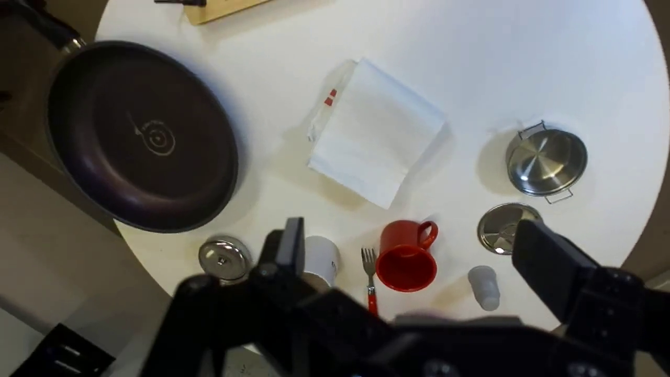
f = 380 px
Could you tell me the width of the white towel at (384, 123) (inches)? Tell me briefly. I'd say 5.6 inches.
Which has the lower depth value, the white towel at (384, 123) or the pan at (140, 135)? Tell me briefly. It looks like the white towel is nearer.
